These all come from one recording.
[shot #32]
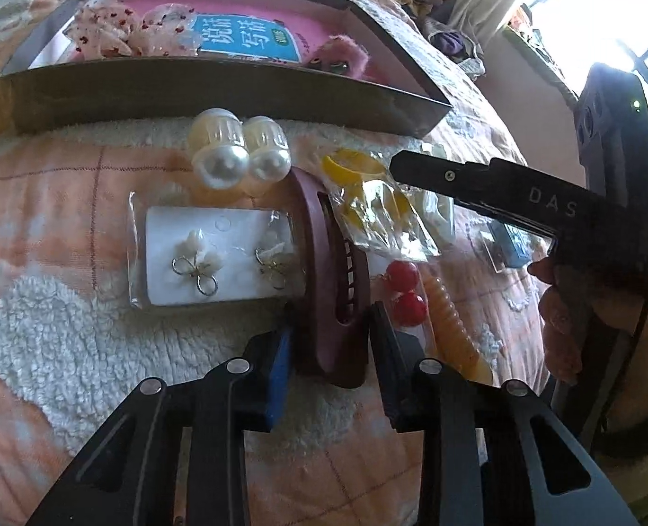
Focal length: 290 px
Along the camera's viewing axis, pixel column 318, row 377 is 11.8 centimeters out.
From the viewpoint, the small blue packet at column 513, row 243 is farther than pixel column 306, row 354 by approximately 9.9 centimeters.
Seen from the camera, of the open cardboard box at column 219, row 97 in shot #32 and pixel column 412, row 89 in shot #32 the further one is pixel column 412, row 89 in shot #32.
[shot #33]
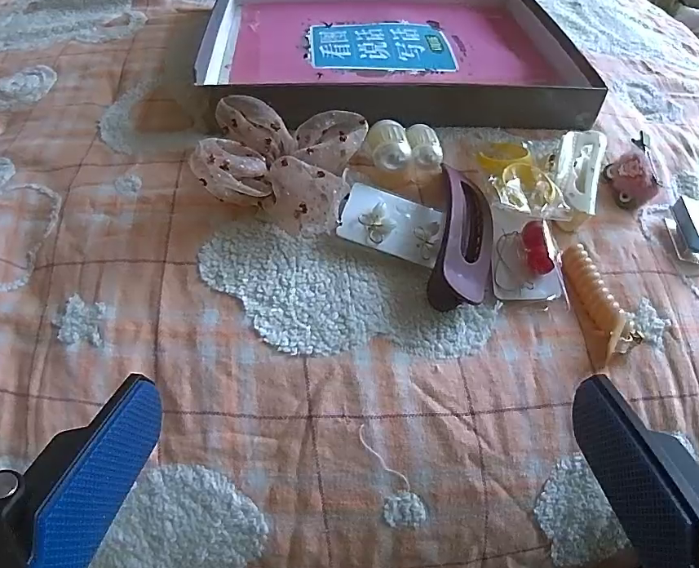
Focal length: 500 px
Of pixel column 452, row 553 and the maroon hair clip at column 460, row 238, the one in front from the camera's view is pixel column 452, row 553.
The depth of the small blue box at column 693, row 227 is 28.3 centimeters.
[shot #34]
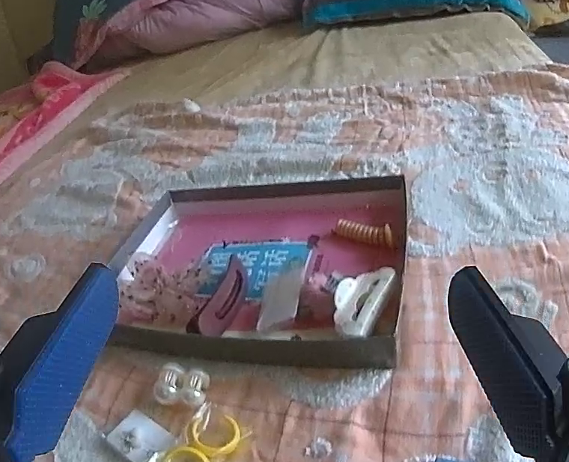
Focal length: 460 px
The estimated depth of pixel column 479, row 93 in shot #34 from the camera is 68.2 centimeters.
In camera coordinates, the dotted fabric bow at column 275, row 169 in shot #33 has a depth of 26.7 centimeters.
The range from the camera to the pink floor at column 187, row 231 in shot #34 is 56.8 centimeters.
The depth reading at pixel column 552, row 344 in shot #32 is 11.6 centimeters.
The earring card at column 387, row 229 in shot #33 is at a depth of 27.9 centimeters.
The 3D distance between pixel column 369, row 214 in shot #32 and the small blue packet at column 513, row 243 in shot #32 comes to 15.0 centimeters.
